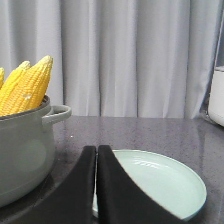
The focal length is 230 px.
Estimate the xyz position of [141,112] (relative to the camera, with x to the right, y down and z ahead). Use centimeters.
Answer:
(10.3, 0.1, 81.8)

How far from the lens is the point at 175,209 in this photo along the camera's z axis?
0.325 metres

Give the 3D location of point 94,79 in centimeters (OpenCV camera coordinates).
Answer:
(-5.9, -10.9, 77.4)

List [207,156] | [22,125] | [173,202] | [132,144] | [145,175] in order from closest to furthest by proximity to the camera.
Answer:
[22,125] < [173,202] < [145,175] < [207,156] < [132,144]

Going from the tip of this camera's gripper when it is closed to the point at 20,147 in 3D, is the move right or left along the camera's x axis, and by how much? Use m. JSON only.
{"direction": "left", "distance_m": 0.114}

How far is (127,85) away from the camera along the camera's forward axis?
2.569 feet

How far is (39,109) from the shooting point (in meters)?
0.333

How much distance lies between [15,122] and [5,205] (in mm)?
131

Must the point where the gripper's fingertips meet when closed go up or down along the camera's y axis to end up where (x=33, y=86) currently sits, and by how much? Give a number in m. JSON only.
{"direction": "up", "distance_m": 0.067}

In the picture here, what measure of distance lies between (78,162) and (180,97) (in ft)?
2.441

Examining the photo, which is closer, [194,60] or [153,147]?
[153,147]

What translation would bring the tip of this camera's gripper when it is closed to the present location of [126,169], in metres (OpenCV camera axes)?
(0.033, 0.079, 0.307)

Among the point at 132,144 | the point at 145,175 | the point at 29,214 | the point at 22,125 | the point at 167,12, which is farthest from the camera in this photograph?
the point at 167,12

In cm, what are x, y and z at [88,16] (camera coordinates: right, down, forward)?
(-7.7, -30.4, 73.1)

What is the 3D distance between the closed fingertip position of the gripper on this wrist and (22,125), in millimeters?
214

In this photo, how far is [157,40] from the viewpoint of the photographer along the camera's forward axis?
75.6 centimetres

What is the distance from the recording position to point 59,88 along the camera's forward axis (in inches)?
30.88

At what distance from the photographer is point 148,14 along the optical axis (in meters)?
0.736

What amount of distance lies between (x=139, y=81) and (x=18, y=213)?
1.890ft

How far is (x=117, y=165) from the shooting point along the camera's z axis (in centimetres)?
9.5

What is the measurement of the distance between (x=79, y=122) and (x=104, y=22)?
1.084 ft

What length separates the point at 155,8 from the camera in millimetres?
735

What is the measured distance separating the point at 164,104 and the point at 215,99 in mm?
164

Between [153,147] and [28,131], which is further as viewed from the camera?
[153,147]

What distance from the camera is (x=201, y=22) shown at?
2.453ft

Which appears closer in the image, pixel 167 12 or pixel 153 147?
pixel 153 147

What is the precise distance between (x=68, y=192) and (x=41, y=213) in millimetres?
14
